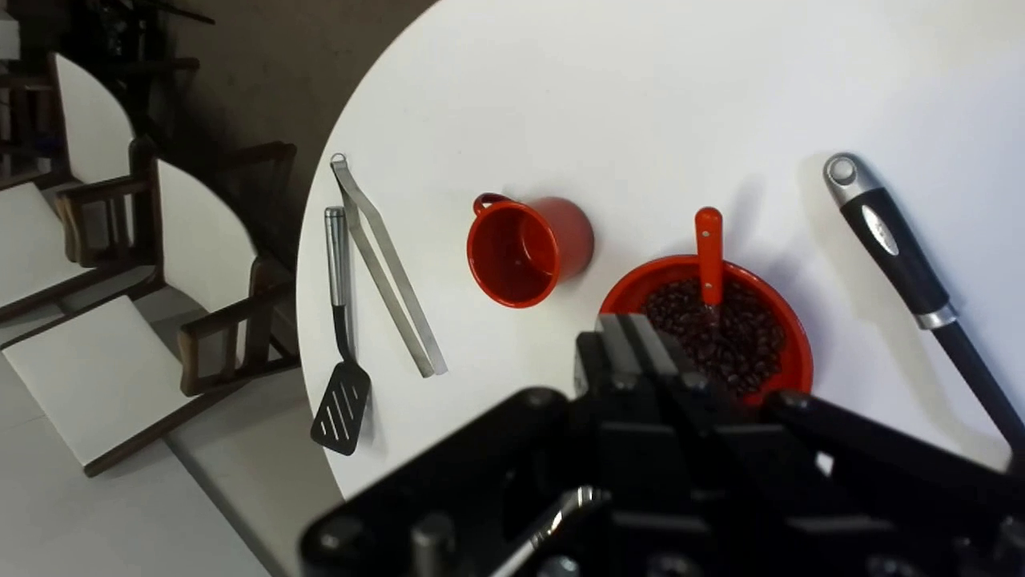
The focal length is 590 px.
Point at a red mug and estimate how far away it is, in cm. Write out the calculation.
Position in the image: (532, 239)
Endpoints: (466, 248), (591, 256)
Size in the image = √((591 - 466)² + (256 - 248)²) = 125 px
Real size ≈ 11.2 cm
Distance from the camera = focal length · real size / size in the image = 590 · 11.2 / 125 = 52.9 cm
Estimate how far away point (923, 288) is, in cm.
38.7
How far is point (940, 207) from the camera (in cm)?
39.2
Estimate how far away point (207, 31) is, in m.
2.115
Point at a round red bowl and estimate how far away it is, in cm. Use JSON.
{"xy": [670, 269], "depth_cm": 48.4}
